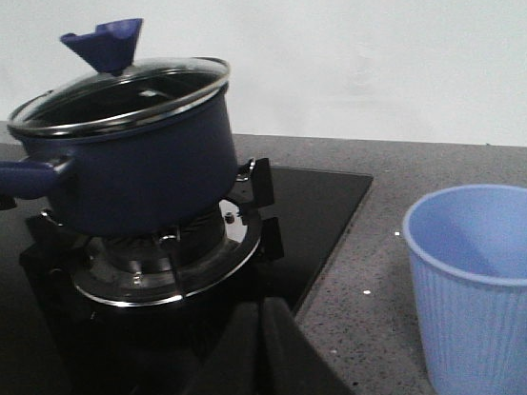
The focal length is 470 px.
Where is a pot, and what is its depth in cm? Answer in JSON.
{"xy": [128, 145], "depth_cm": 30.2}
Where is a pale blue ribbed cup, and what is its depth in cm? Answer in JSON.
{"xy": [485, 242], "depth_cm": 26.0}
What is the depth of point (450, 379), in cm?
24.9
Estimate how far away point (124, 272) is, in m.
0.392
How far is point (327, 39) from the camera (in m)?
0.545
